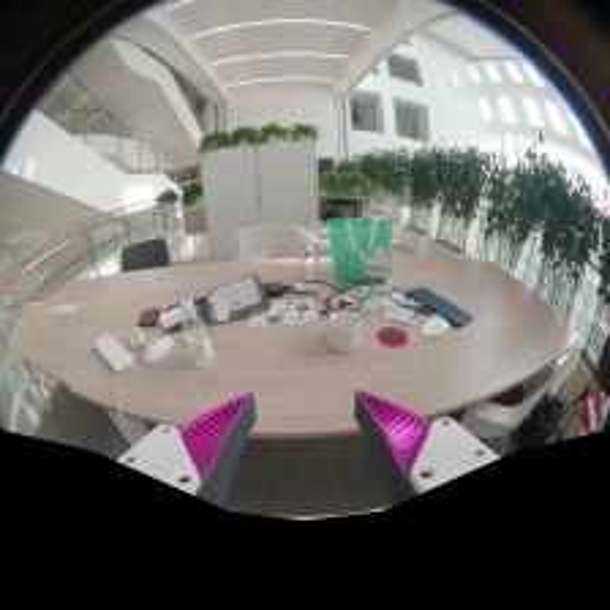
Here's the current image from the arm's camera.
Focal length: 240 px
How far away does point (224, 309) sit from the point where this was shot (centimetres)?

76.6 centimetres.

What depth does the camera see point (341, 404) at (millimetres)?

450 millimetres or so.

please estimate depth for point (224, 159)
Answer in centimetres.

249.0 centimetres.

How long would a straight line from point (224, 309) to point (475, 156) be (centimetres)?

Around 319.8 centimetres.

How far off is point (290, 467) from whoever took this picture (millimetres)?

Its depth is about 1081 millimetres.

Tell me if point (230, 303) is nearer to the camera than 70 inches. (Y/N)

Y

